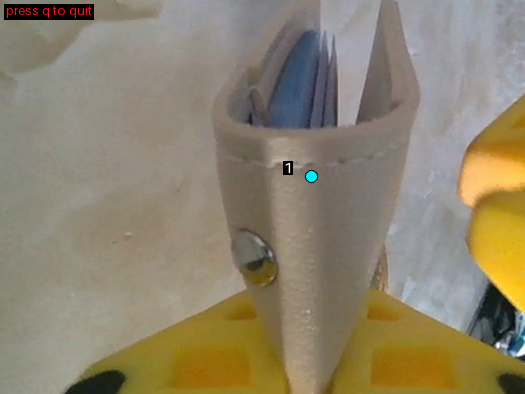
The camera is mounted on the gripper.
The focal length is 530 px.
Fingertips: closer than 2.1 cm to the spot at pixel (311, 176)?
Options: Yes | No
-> No
